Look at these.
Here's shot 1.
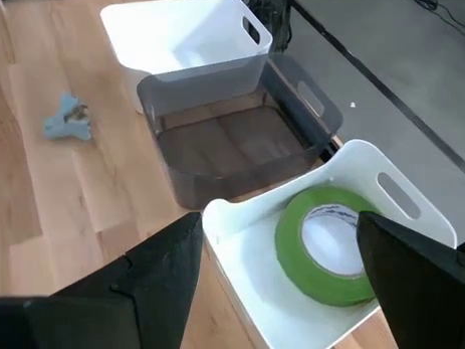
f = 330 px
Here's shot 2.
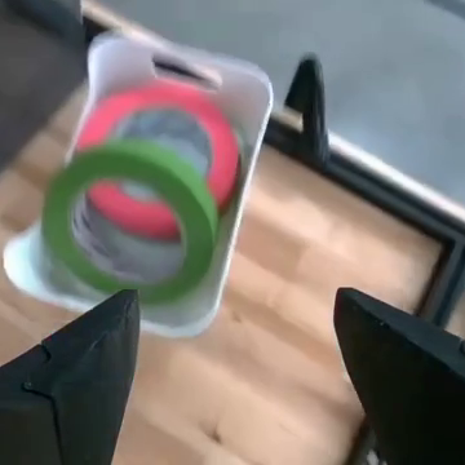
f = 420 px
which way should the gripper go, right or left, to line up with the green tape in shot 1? Right
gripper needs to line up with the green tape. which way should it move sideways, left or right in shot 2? Left
